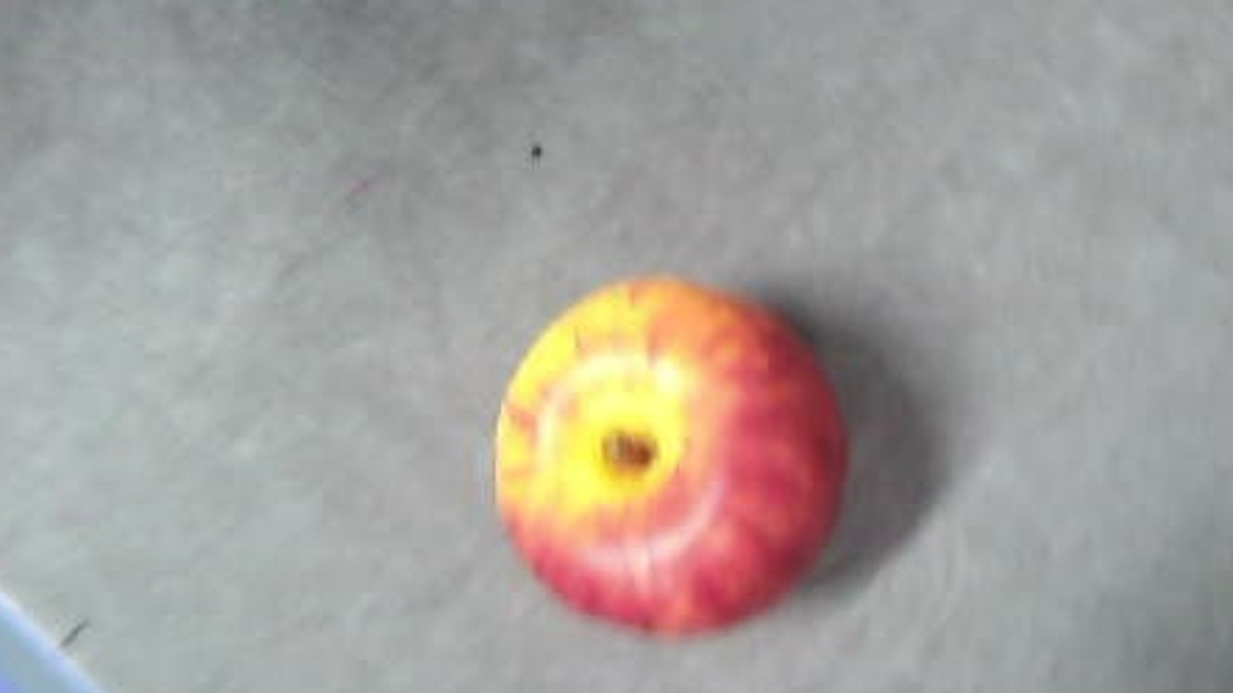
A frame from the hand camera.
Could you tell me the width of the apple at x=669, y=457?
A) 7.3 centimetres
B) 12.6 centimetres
A) 7.3 centimetres
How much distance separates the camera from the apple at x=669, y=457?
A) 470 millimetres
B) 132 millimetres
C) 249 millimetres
C) 249 millimetres
